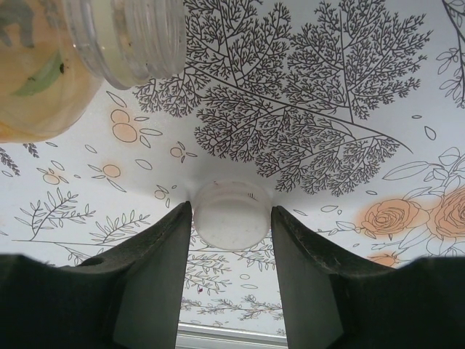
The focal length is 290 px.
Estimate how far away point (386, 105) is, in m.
0.118
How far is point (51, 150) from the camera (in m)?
0.136
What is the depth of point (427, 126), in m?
0.122
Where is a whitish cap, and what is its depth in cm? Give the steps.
Position in the image: (231, 222)
Edge pixels: (232, 179), (232, 250)
Apparent span = 250 - 179 = 71 px
Actual span ≈ 3.6 cm
Distance from the camera = focal length · actual span / apparent span = 290 · 3.6 / 71 = 14.7 cm
